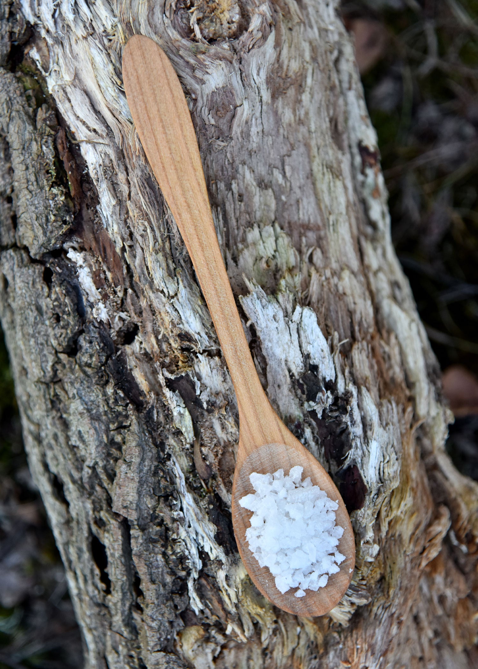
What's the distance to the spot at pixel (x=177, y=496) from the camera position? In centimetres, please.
around 13.0 cm

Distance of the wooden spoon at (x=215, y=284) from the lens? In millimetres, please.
around 127 mm

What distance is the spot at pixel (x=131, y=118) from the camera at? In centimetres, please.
around 13.0 cm

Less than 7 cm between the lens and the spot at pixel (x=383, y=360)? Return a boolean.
false

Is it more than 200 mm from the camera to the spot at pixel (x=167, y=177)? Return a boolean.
false

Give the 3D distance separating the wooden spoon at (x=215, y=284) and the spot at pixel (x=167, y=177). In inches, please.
around 1.2 in

